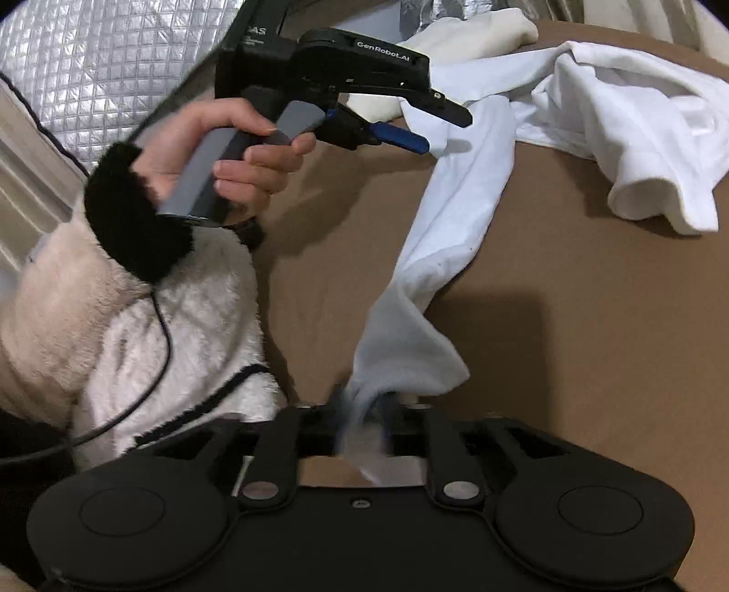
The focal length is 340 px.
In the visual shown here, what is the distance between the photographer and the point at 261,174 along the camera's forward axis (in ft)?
0.564

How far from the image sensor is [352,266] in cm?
27.1

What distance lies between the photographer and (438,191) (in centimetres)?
26.1

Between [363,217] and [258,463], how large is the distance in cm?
26.3

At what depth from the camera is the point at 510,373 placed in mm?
160

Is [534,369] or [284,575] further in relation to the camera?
[534,369]

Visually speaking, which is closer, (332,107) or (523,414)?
(523,414)

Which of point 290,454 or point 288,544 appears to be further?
point 290,454

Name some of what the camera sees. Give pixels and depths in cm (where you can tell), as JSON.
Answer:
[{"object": "white garment", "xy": [460, 195]}, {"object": "cream fleece sleeve", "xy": [136, 328]}, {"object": "brown counter", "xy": [569, 342], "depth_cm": 15.1}, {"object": "black fuzzy cuff", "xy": [132, 213]}]

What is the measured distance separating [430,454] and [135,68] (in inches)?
45.87

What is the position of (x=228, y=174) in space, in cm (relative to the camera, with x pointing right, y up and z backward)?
(-7.2, 7.5, -16.0)

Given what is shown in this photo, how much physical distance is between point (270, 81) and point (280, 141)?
5.5 cm

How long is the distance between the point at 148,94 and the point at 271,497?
3.671ft

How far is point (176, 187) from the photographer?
15.6 centimetres

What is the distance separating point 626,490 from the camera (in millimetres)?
45

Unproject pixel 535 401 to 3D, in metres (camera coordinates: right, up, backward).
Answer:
(0.084, -0.042, -0.145)

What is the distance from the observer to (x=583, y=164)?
0.203 m

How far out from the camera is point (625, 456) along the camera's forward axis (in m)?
0.103
